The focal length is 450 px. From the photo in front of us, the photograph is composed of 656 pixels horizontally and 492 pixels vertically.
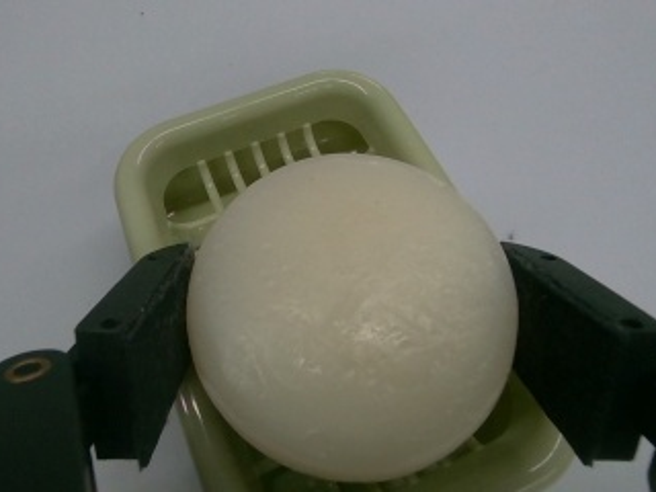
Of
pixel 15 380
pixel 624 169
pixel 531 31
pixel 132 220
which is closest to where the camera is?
pixel 15 380

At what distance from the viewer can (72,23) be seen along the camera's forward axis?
181 millimetres

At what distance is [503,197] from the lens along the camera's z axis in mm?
159

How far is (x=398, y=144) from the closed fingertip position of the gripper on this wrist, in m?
0.045

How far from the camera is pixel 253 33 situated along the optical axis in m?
0.183

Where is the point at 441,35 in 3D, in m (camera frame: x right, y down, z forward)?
(0.047, -0.087, 0.187)

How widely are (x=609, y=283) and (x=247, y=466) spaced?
4.92 inches

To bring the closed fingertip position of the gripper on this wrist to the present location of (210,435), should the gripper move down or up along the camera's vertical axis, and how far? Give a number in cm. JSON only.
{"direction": "down", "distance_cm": 3.3}

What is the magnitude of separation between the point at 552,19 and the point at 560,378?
17.3 centimetres

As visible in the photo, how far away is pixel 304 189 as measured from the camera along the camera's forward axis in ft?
0.279

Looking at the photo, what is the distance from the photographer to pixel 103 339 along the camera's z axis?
0.207ft

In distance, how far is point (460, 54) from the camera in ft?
0.602

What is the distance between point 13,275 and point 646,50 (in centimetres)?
25.3

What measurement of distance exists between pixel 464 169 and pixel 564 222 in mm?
38

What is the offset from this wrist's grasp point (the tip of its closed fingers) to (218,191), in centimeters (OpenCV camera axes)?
(-3.6, -2.5, 2.5)

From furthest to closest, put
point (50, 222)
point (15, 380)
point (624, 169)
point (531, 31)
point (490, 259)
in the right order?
point (531, 31)
point (624, 169)
point (50, 222)
point (490, 259)
point (15, 380)

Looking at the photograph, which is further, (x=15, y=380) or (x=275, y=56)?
(x=275, y=56)

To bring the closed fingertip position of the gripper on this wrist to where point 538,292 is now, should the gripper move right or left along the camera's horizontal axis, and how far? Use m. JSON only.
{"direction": "right", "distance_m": 0.037}

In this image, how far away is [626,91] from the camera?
0.591 feet

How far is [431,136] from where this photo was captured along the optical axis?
0.548 feet

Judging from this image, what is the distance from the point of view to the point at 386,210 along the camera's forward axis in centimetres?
8.2

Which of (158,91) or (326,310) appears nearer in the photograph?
(326,310)

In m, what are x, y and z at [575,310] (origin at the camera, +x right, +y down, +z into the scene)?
(0.041, 0.011, 0.076)

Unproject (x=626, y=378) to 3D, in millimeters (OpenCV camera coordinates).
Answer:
(45, 20, 69)

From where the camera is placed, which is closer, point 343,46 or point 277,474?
point 277,474

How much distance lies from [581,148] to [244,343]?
0.152 m

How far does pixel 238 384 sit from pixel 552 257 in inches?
2.60
